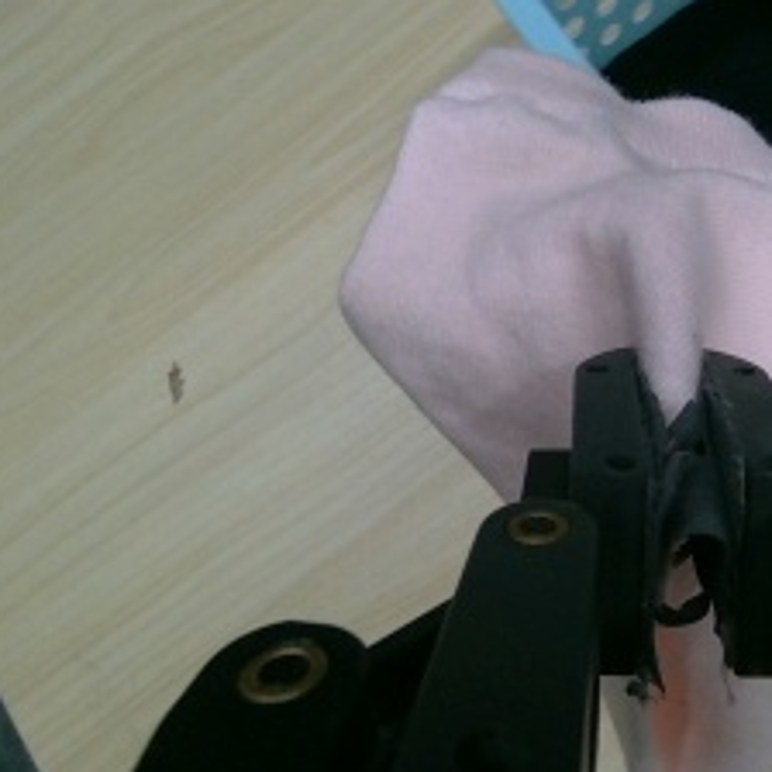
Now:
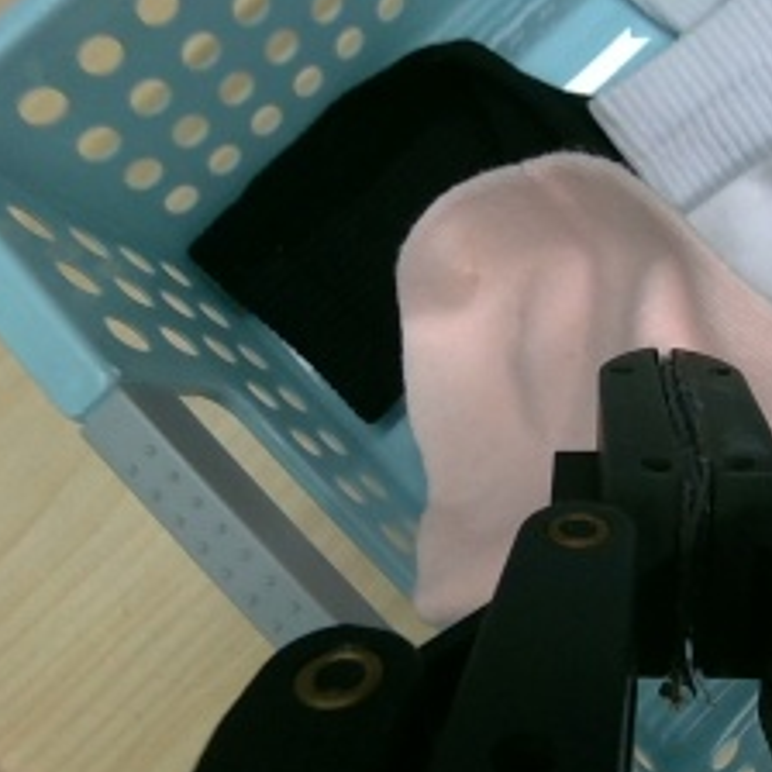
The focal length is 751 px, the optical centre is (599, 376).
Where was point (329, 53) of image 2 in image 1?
out of view
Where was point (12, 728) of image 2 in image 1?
[397, 419]
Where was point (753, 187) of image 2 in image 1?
out of view
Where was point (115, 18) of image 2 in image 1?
out of view
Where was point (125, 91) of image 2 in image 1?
out of view
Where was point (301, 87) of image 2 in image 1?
out of view
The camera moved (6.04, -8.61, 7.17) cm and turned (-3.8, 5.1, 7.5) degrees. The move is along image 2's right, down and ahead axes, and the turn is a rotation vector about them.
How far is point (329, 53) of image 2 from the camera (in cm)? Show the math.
Same point in image 1: out of view, so can't triangulate
Depth ~ 19.5 cm
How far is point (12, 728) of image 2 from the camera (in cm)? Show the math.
Same point in image 1: (397, 419)
Lens distortion: too large to triangulate
Depth ~ 20.0 cm
